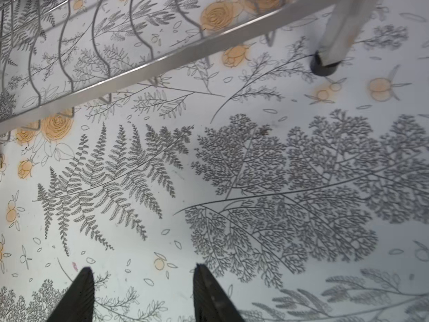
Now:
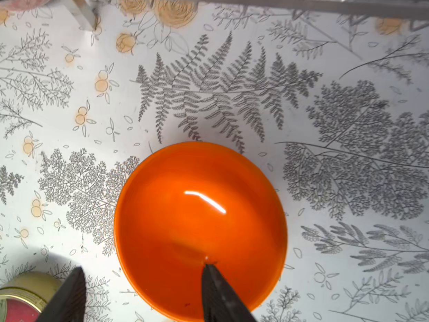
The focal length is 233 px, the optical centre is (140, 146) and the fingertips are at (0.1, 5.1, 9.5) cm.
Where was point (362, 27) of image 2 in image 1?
[212, 70]
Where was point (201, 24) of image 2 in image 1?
[79, 127]
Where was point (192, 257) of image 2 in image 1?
out of view
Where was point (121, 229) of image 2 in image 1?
out of view
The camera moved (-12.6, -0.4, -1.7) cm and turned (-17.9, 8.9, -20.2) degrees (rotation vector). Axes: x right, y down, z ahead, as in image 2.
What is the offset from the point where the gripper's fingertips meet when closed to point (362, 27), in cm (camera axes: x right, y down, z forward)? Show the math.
In image 1: (212, 70)
Lens distortion: small
Corrected for the turn = (212, 70) rotated by (17.9, -8.9, 20.2) degrees = (219, 13)
Shift in x = 219 - 362 = -143 px
Pixels from centre = 219 - 140 = 79 px
Depth = (focal length * move right - pixels from centre * move ahead) / shift = (233 * (-12.6) - 79 * (-1.7)) / (-143) = (-2935.8 - (-134.3)) / (-143) = -2801.5 / (-143) = 19.6 cm
Right of the camera ≈ 18.7 cm
Down from the camera ≈ -9.4 cm
From the fingertips = (right, down, depth) - fingertips = (18.7, -9.4, 19.6) - (0.1, 5.1, 9.5) = (18.6, -14.5, 10.1) cm
If I closed now, would that point be between the fingertips? no
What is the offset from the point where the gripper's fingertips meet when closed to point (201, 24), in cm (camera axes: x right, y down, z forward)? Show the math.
In image 1: (79, 127)
Lens distortion: small
Corrected for the turn = (79, 127) rotated by (17.9, -8.9, 20.2) degrees = (57, 16)
Shift in x = 57 - 201 = -144 px
Pixels from centre = 57 - 140 = -83 px
Depth = (focal length * move right - pixels from centre * move ahead) / shift = (233 * (-12.6) - (-83) * (-1.7)) / (-144) = (-2935.8 - 141.1) / (-144) = -3076.9 / (-144) = 21.4 cm
Right of the camera ≈ 5.6 cm
Down from the camera ≈ -10.4 cm
From the fingertips = (right, down, depth) - fingertips = (5.6, -10.4, 21.4) - (0.1, 5.1, 9.5) = (5.5, -15.5, 11.9) cm
If I closed now, would that point be between the fingertips? no
